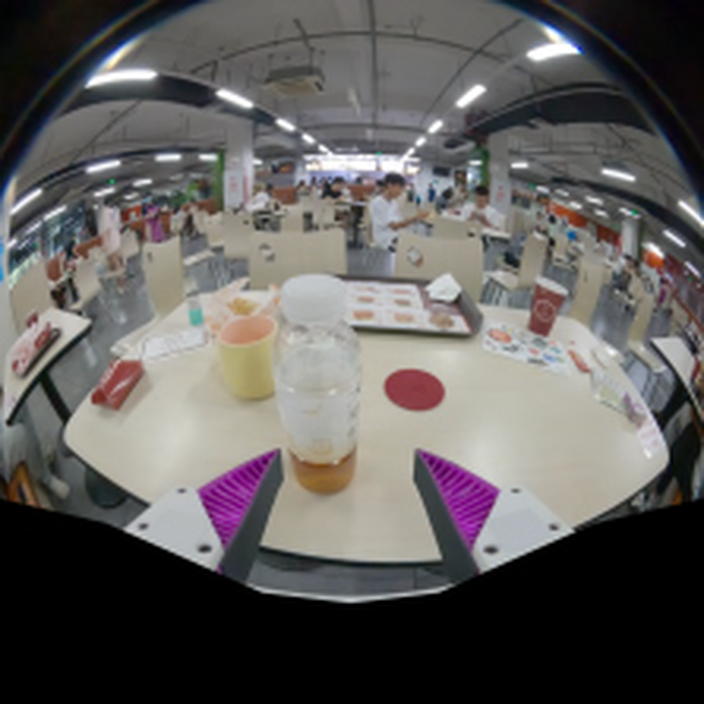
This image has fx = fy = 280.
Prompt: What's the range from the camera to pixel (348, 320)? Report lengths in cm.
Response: 55.7 centimeters

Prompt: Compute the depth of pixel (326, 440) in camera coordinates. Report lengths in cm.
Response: 20.3 centimeters

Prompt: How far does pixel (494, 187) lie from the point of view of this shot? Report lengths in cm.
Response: 515.1 centimeters

